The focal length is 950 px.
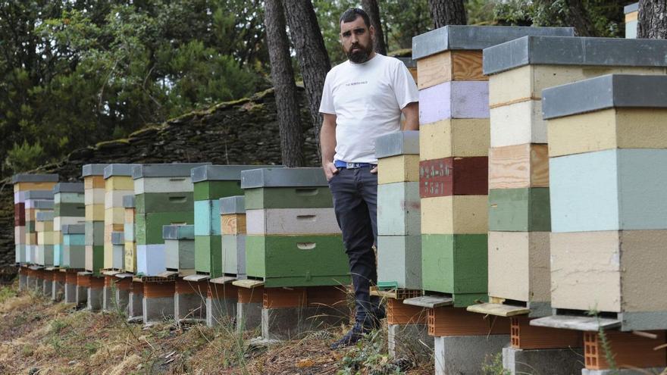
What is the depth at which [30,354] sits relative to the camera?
970 centimetres

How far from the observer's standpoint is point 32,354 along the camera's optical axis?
9656 millimetres

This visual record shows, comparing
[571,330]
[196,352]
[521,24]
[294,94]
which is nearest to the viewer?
[571,330]

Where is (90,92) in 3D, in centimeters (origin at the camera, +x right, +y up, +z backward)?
(-516, 201, -2006)

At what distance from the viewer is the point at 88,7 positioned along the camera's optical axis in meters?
24.4

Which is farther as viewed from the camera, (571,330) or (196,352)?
(196,352)

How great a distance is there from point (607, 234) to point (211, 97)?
55.3 feet

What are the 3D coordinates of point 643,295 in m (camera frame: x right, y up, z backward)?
(1.20, -0.42, -3.67)

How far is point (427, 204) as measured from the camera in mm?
5035

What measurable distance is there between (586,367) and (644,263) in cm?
50

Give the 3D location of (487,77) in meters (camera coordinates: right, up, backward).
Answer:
(0.80, 0.57, -4.89)

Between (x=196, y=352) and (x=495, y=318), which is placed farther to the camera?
(x=196, y=352)

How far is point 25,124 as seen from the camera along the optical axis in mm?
19781

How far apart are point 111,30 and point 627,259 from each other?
61.0 feet

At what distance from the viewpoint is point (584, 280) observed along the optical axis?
12.4 ft

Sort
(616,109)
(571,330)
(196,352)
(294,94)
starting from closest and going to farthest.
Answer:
1. (616,109)
2. (571,330)
3. (196,352)
4. (294,94)

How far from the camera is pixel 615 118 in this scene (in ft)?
11.9

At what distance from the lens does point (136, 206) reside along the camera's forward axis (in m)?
10.1

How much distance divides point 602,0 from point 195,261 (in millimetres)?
8257

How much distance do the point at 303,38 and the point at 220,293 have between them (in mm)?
2923

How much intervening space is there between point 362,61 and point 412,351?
192 cm

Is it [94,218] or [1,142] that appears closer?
[94,218]

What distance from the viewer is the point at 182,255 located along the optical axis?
360 inches
